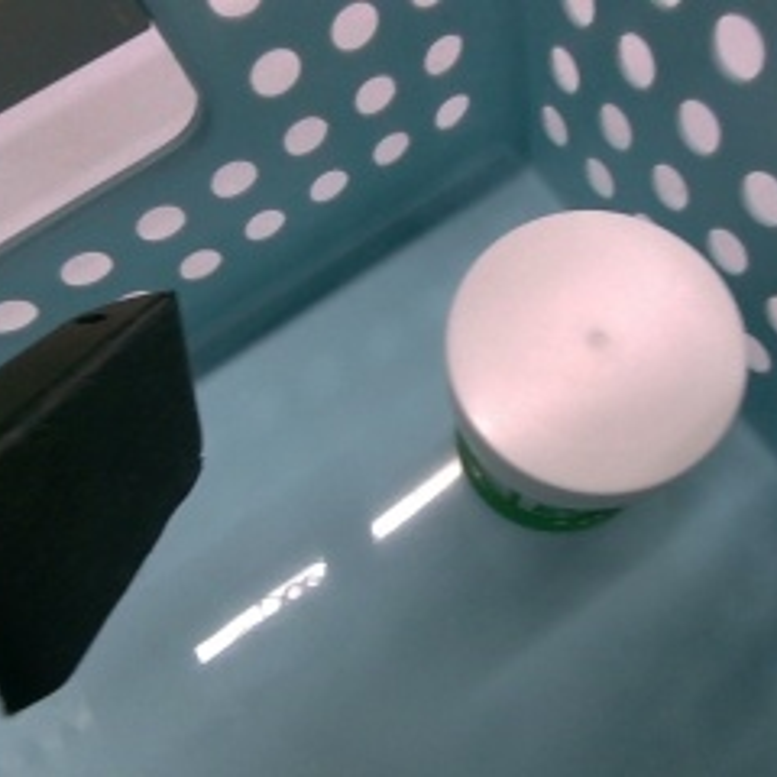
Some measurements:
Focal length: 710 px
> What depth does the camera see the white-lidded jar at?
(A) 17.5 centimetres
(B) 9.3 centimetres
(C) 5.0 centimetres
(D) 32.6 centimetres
B
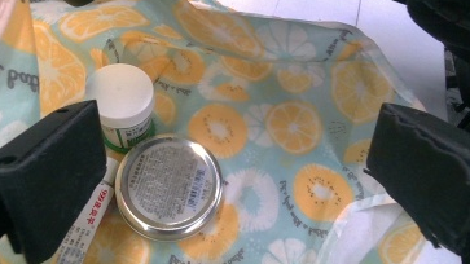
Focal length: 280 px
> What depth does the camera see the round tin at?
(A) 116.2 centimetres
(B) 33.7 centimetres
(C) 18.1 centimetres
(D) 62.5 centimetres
C
